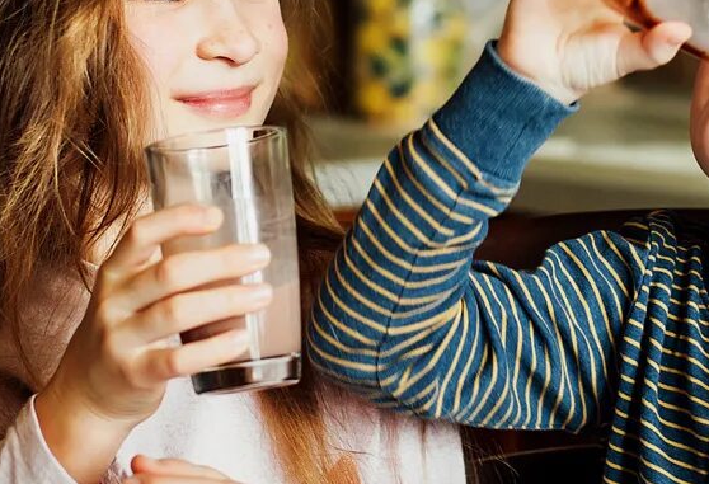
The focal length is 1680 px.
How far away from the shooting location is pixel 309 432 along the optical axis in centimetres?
115

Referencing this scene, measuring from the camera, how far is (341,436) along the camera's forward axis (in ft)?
3.82

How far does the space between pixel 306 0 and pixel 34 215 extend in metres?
0.48

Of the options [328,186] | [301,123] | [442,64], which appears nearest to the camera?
[301,123]

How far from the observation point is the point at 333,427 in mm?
1159

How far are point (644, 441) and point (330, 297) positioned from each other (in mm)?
219

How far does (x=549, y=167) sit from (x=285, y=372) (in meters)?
1.18

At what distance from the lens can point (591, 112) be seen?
2.57 metres

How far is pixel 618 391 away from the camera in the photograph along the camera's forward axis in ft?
3.60

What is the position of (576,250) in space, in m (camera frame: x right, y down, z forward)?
(0.15, 0.01, 1.13)

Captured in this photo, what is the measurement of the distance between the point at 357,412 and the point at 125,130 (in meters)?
0.25

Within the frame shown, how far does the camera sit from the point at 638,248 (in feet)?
3.68

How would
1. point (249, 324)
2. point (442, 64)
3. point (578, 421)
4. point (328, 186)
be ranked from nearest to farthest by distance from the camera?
point (249, 324) → point (578, 421) → point (328, 186) → point (442, 64)

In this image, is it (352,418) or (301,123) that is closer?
(352,418)

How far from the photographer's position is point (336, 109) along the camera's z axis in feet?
8.81

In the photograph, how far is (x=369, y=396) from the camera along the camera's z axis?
1.06m

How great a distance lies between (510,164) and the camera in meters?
0.93

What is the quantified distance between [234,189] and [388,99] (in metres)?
1.68

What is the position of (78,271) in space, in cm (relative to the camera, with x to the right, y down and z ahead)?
(-19, 2, 117)

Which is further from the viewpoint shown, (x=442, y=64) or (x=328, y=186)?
(x=442, y=64)

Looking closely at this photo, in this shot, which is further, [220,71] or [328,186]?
[328,186]

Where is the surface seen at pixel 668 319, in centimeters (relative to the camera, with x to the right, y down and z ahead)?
(20, 5, 108)
